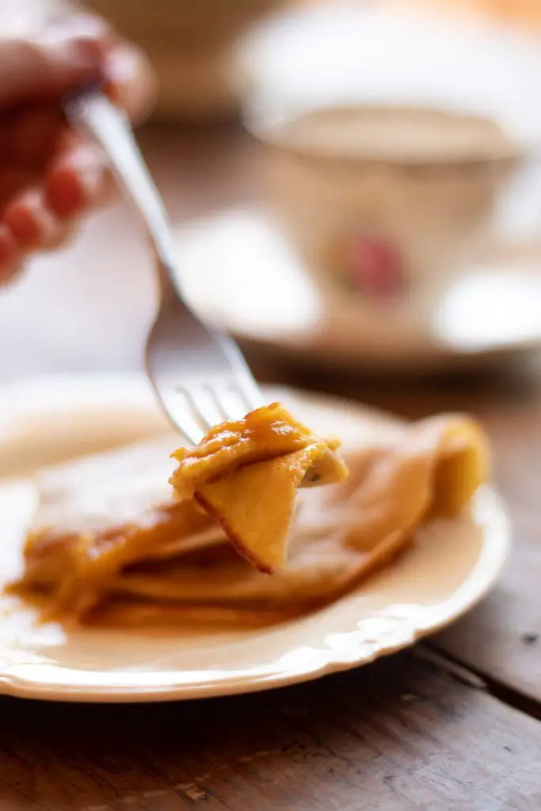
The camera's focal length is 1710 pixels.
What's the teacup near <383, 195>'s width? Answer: About 90 mm
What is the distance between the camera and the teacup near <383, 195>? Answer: About 658 mm
